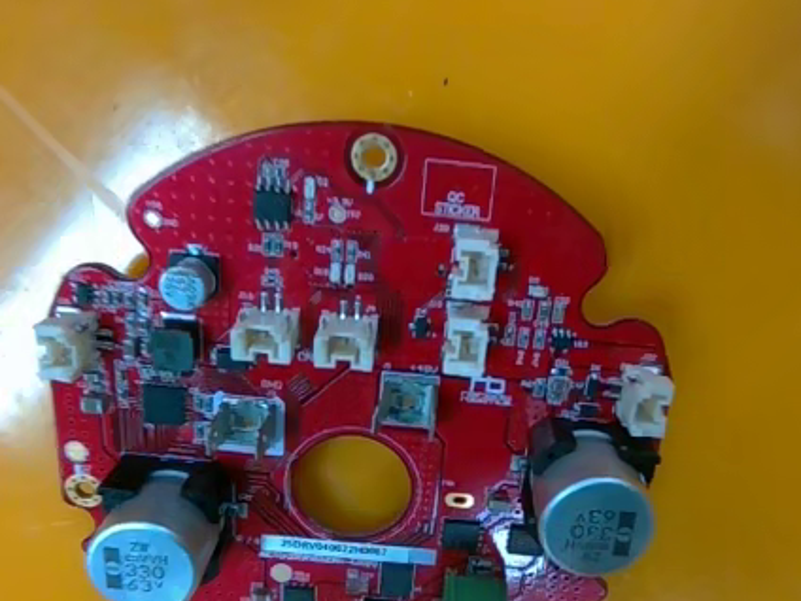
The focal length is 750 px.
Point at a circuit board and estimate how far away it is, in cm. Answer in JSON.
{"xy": [439, 305], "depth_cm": 10.4}
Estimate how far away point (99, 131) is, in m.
0.110
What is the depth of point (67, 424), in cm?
11.2
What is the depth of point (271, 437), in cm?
11.1
